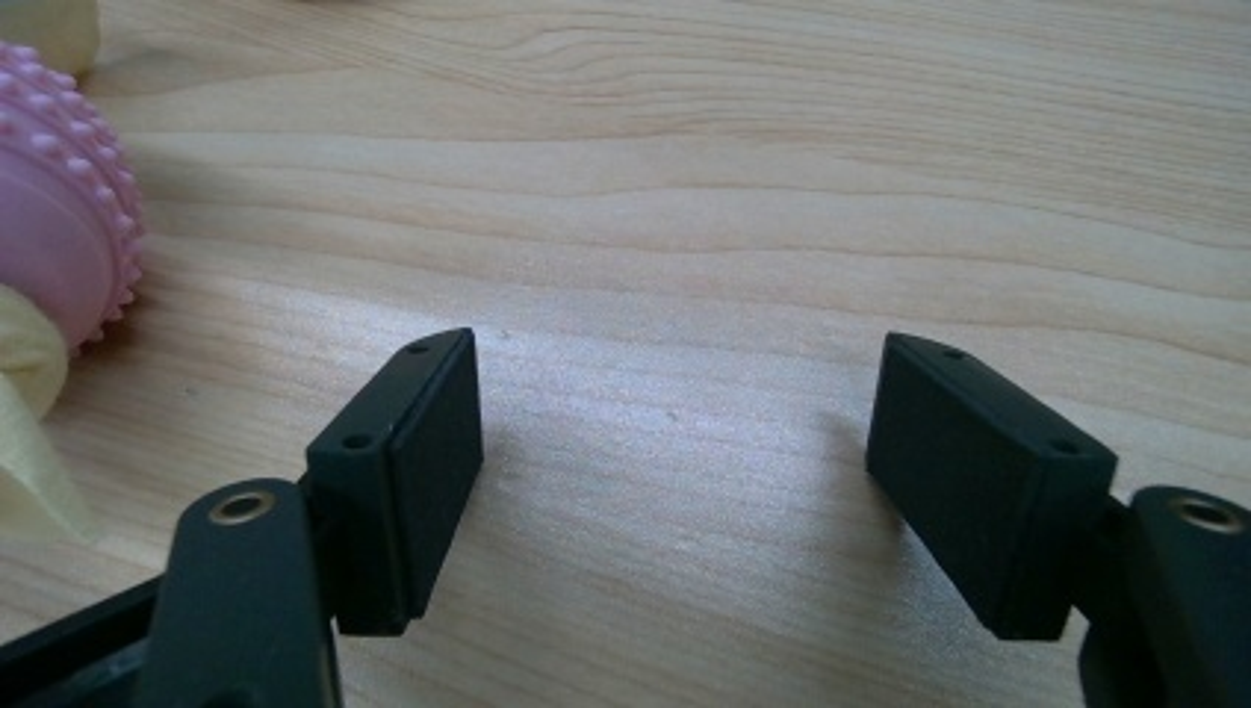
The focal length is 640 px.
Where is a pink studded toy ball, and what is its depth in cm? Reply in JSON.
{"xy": [72, 228], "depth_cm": 9.1}
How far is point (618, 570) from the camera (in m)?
0.095
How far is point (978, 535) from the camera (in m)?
0.070
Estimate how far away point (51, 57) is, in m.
0.139
